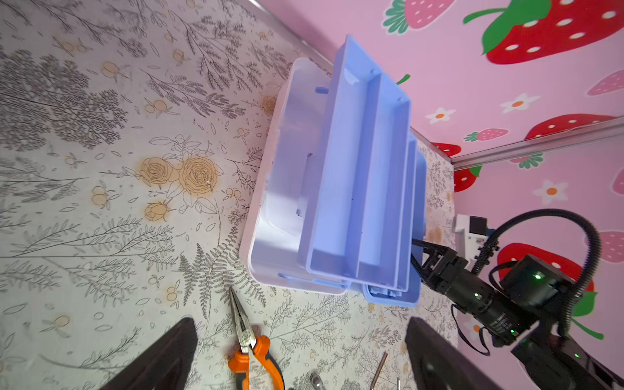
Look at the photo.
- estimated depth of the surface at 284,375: 30 centimeters.
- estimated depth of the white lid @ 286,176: 32 centimeters.
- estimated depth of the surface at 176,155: 24 centimeters.
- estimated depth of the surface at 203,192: 26 centimeters.
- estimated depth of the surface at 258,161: 30 centimeters.
